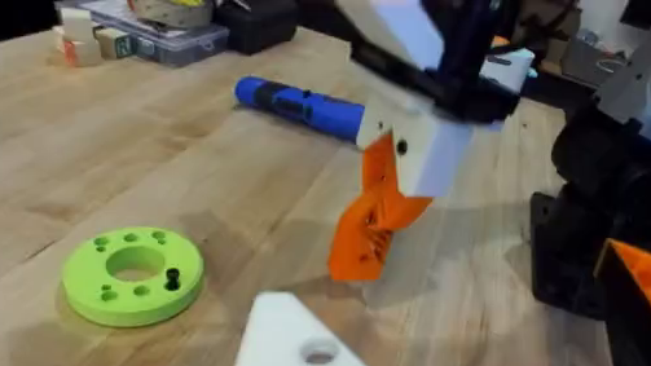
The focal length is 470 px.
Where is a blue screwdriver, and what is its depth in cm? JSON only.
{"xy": [300, 106], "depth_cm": 57.8}
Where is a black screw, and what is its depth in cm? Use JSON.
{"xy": [172, 277], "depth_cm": 32.3}
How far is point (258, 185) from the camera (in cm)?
47.6
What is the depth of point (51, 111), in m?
0.496
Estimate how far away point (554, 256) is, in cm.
47.3
